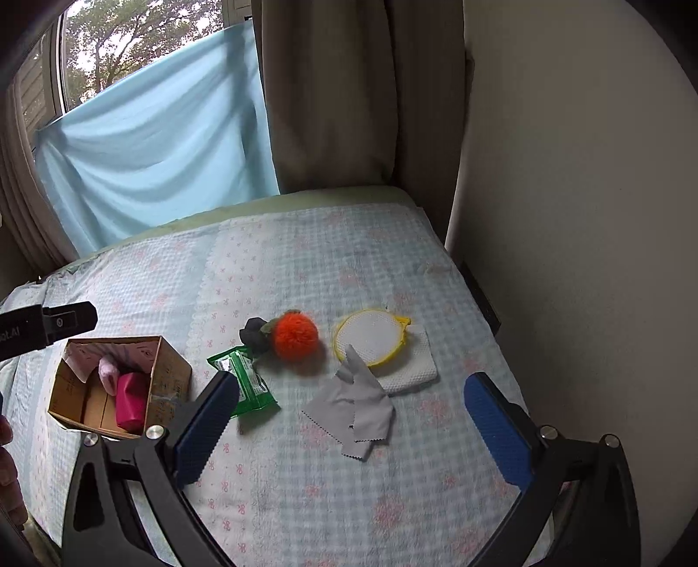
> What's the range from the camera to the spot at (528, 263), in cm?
47.0 cm
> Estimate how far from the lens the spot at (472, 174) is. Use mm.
625 mm
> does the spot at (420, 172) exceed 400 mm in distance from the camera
yep
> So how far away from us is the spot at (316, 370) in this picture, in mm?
389 mm
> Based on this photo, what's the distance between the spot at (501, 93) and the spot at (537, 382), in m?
0.647 m
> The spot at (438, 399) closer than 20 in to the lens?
yep
